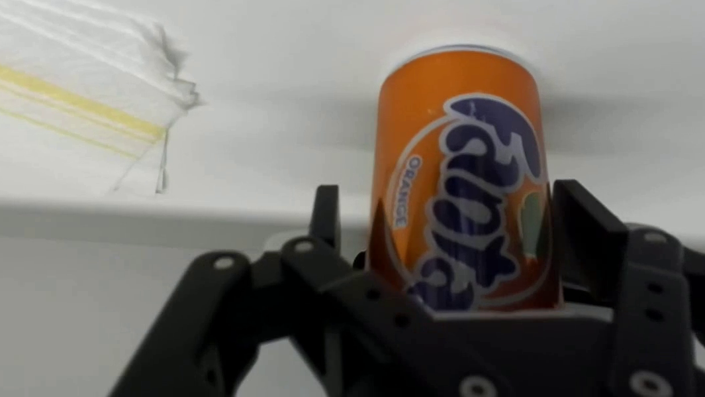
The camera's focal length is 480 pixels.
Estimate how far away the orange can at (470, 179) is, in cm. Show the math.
Physical size ~ 5.3 cm
Edges: (372, 187), (547, 173)
Size in the image = sqrt((547 - 372)**2 + (187 - 173)**2) = 176 px
Distance = focal length * physical size / size in the image = 480 * 5.3 / 176 = 14.5 cm
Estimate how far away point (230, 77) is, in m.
0.184
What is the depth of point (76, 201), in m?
0.316
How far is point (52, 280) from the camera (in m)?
0.392
